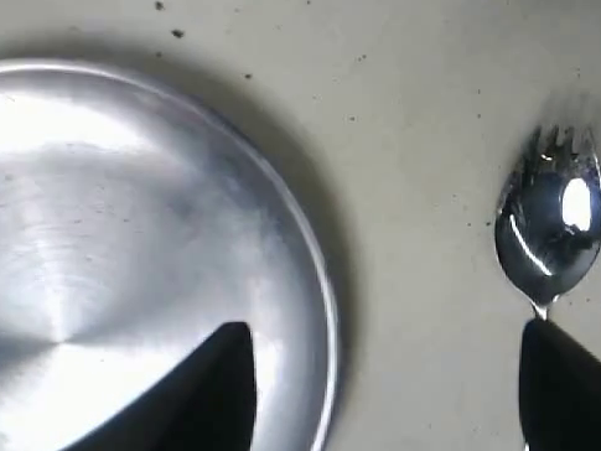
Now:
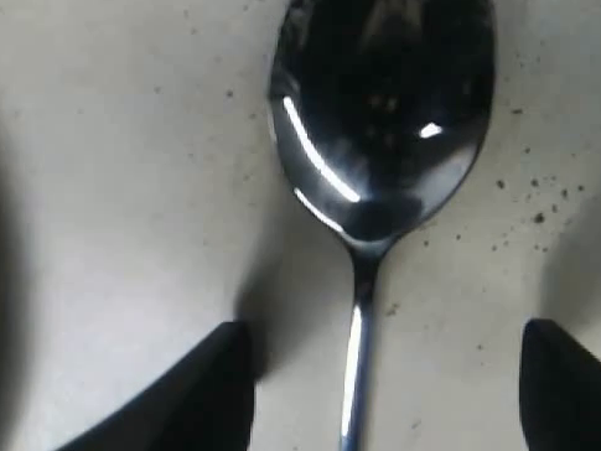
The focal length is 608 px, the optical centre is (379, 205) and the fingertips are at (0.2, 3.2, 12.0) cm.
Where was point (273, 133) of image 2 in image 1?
[493, 241]
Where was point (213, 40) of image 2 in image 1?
[464, 198]
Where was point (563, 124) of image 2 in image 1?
out of view
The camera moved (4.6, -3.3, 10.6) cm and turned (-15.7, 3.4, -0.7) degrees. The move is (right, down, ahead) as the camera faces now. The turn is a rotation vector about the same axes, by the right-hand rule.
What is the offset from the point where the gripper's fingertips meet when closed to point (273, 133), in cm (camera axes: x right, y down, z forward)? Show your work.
Same point in image 1: (493, 241)
Lens distortion: small
With the camera's turn undone = (493, 241) rotated by (15.7, -3.4, 0.7) degrees = (458, 74)
Shift in x = 458 - 273 = 185 px
Pixels from centre = 458 - 379 = 79 px
Depth = (focal length * move right - pixels from centre * move ahead) / shift = (608 * 4.6 - 79 * 10.6) / 185 = (2796.8 - 837.4) / 185 = 1959.4 / 185 = 10.6 cm
Right of the camera = (x - centre x) * depth / focal length = (273 - 379) * 10.6 / 608 = -1.8 cm
Down from the camera = (y - centre y) * depth / focal length = (133 - 205) * 10.6 / 608 = -1.3 cm
From the fingertips = (right, down, depth) - fingertips = (-1.8, -1.3, 10.6) - (0.2, 3.2, 12.0) = (-2.0, -4.5, -1.4) cm
Would the fingertips close on that exact spot? no
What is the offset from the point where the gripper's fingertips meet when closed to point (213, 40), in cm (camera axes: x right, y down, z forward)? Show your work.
Same point in image 1: (464, 198)
Lens distortion: small
With the camera's turn undone = (464, 198) rotated by (15.7, -3.4, 0.7) degrees = (431, 28)
Shift in x = 431 - 213 = 218 px
Pixels from centre = 431 - 379 = 52 px
Depth = (focal length * move right - pixels from centre * move ahead) / shift = (608 * 4.6 - 52 * 10.6) / 218 = (2796.8 - 551.2) / 218 = 2245.6 / 218 = 10.3 cm
Right of the camera = (x - centre x) * depth / focal length = (213 - 379) * 10.3 / 608 = -2.8 cm
Down from the camera = (y - centre y) * depth / focal length = (40 - 205) * 10.3 / 608 = -2.8 cm
From the fingertips = (right, down, depth) - fingertips = (-2.8, -2.8, 10.3) - (0.2, 3.2, 12.0) = (-3.0, -6.0, -1.7) cm
Would the fingertips close on that exact spot? no
